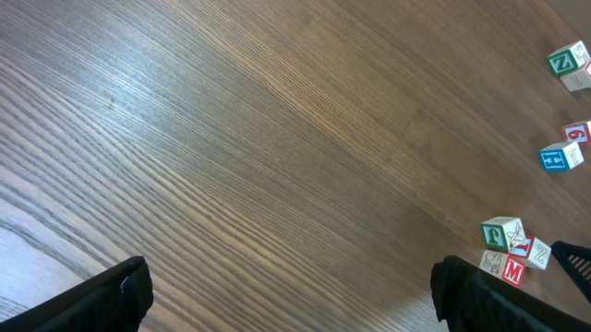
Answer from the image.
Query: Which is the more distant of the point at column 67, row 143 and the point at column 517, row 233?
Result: The point at column 517, row 233 lies farther out.
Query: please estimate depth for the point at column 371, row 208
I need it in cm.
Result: I'd say 32.9 cm.
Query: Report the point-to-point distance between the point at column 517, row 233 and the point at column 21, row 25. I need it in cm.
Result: Close to 53.5 cm.
